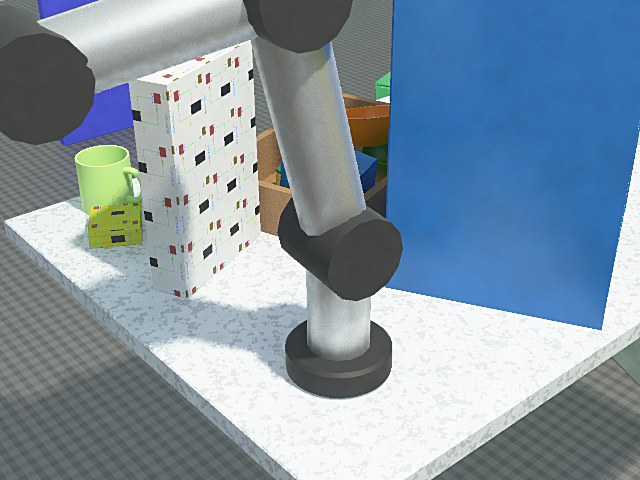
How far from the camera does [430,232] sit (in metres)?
1.102

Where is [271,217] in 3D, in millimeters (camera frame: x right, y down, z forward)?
(-70, -32, 1278)

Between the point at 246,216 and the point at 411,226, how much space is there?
0.830 feet

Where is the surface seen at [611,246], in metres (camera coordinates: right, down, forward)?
(0.335, 0.007, 1.023)

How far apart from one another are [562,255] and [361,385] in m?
0.291

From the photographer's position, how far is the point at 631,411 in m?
2.155

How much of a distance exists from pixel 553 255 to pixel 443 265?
0.137 m

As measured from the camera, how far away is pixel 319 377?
959mm

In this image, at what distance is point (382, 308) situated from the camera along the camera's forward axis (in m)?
1.124

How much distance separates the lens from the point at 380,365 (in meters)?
0.972

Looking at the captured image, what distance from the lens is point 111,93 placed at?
3616 mm

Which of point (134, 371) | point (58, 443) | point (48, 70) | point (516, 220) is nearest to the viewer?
point (48, 70)

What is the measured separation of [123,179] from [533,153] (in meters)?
0.625

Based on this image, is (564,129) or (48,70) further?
(564,129)

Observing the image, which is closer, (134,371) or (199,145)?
(199,145)

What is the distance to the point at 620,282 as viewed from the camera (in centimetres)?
117.3

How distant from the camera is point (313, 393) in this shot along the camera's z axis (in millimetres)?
973
